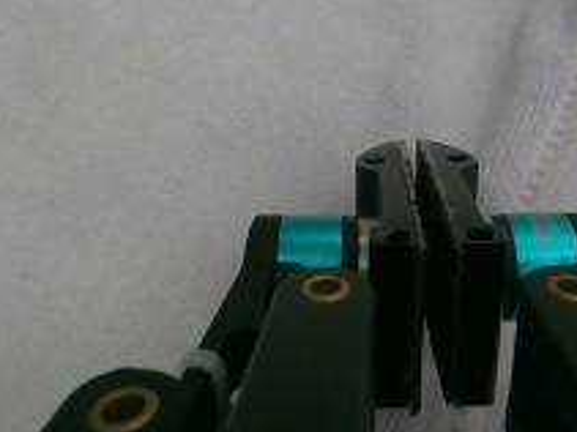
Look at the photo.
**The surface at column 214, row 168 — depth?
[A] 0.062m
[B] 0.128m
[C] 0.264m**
B

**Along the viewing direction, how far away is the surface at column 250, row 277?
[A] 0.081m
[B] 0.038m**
A

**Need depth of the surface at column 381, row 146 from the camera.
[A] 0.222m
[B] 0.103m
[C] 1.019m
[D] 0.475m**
B

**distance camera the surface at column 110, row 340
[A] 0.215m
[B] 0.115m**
B

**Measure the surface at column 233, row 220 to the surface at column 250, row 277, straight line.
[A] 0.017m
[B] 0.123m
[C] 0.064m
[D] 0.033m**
D

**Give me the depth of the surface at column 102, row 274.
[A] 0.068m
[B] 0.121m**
B

